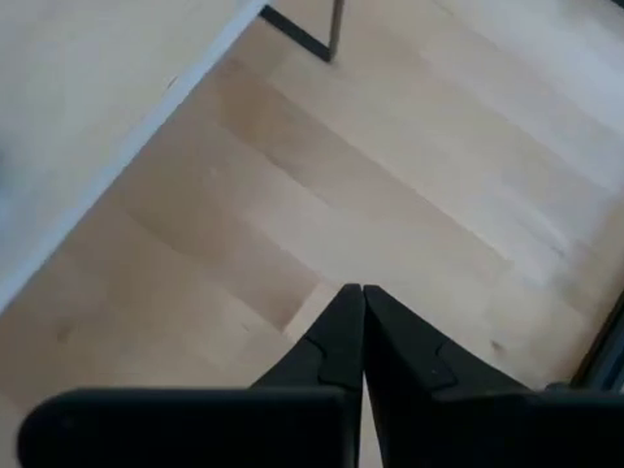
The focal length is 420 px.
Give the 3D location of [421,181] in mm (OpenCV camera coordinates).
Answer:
(83, -40, 316)

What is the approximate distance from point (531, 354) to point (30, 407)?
13.69 inches

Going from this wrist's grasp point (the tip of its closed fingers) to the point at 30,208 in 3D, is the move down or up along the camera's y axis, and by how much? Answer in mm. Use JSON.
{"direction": "up", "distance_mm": 27}

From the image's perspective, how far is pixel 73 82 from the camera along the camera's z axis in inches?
6.50

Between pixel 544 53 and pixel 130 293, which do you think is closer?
pixel 130 293

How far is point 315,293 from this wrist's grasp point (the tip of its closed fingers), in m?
0.194

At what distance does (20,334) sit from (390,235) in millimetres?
265

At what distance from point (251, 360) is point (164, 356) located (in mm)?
59

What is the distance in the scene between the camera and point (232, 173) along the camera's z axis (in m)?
0.312

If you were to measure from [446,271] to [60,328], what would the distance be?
27.4cm

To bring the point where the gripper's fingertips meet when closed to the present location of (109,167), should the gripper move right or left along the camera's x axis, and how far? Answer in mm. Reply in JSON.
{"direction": "left", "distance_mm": 91}

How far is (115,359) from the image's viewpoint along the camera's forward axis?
0.951ft

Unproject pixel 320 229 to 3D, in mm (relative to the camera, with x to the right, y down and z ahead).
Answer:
(6, -3, 308)

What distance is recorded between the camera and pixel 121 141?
163 millimetres

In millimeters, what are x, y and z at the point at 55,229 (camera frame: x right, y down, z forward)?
(-95, -2, 159)

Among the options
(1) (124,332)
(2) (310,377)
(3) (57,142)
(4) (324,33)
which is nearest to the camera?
(2) (310,377)

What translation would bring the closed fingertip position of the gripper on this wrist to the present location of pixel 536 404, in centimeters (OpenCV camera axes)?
(0.4, -0.4, -7.5)

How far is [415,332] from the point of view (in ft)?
0.251

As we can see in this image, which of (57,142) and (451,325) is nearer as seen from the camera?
(57,142)

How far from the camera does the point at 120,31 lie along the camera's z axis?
16.9cm

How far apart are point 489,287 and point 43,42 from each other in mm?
298

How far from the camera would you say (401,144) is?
0.320m

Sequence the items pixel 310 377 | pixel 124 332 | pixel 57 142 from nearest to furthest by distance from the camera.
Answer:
pixel 310 377, pixel 57 142, pixel 124 332

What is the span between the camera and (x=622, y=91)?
33.3 cm

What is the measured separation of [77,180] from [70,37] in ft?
0.192

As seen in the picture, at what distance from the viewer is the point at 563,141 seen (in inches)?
12.81
